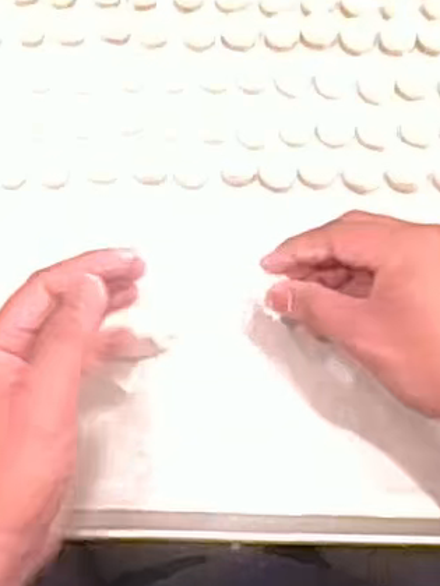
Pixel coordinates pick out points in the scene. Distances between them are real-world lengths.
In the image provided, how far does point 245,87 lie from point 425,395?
240mm

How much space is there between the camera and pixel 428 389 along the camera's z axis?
16.61 inches

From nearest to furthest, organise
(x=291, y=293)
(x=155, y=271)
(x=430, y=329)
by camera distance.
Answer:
(x=430, y=329) → (x=291, y=293) → (x=155, y=271)

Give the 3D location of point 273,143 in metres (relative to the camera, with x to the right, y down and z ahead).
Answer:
(0.034, -0.096, 0.550)

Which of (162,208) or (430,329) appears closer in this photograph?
(430,329)

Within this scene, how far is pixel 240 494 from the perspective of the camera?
1.633 ft

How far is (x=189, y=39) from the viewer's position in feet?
1.837

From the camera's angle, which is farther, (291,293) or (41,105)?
(41,105)

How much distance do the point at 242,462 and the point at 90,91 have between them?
0.255 meters

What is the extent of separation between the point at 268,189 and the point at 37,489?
25.2 cm

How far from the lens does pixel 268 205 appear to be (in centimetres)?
54.0

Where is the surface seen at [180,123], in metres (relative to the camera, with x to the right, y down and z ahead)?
(-0.025, -0.110, 0.555)

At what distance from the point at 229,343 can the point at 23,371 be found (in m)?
0.166

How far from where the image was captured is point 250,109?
55.5 centimetres

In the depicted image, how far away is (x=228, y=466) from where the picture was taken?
501 mm

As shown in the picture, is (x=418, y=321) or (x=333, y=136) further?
(x=333, y=136)

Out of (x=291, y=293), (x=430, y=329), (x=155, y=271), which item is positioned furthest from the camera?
(x=155, y=271)

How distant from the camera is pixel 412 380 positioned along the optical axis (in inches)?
16.68

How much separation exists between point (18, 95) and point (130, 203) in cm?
10.6

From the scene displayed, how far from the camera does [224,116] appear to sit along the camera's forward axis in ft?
1.818

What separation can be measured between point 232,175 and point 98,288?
0.594 ft

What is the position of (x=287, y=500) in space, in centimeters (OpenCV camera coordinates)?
(3.7, 11.4, 49.7)

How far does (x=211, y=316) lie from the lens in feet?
1.729
